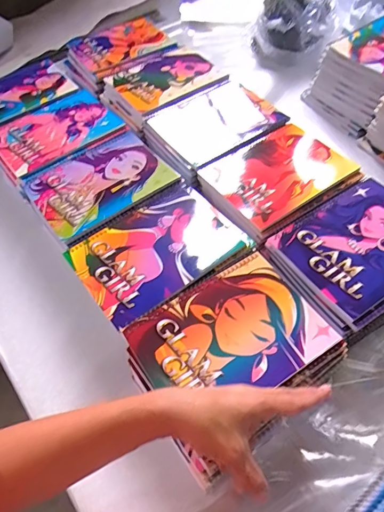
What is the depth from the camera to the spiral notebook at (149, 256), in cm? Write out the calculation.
Edge pixels: (89, 293), (218, 211)
True size across the line of sight ~ 20.7 cm
Size in the image = sqrt((218 - 89)**2 + (293 - 211)**2) = 153 px
Focal length ~ 390 px
Distance = focal length * true size / size in the image = 390 * 20.7 / 153 = 52.8 cm
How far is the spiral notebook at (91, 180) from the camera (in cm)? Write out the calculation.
Edge pixels: (41, 213), (153, 153)
True size across the line of sight ~ 19.8 cm
Size in the image = sqrt((153 - 41)**2 + (213 - 153)**2) = 127 px
Distance = focal length * true size / size in the image = 390 * 19.8 / 127 = 60.8 cm
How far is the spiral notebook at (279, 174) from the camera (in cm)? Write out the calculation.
Edge pixels: (222, 213), (323, 143)
True size across the line of sight ~ 18.7 cm
Size in the image = sqrt((323 - 222)**2 + (213 - 143)**2) = 123 px
Distance = focal length * true size / size in the image = 390 * 18.7 / 123 = 59.3 cm
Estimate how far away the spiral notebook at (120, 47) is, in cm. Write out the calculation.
Edge pixels: (80, 62), (160, 29)
True size across the line of sight ~ 19.0 cm
Size in the image = sqrt((160 - 80)**2 + (62 - 29)**2) = 87 px
Distance = focal length * true size / size in the image = 390 * 19.0 / 87 = 85.2 cm
